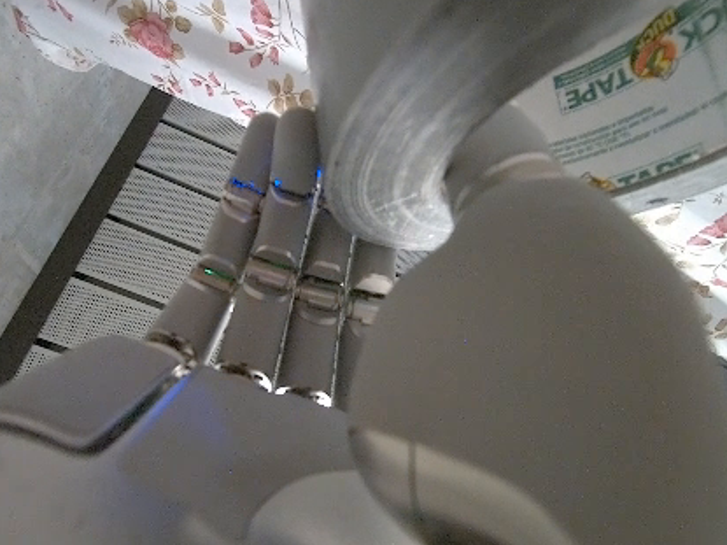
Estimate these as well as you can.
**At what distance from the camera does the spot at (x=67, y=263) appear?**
Its depth is about 106.3 cm.

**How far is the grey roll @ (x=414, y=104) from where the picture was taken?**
The depth is 7.3 cm.

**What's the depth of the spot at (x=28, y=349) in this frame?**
The camera is 95.1 cm from the spot at (x=28, y=349).

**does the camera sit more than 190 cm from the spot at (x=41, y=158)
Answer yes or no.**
No

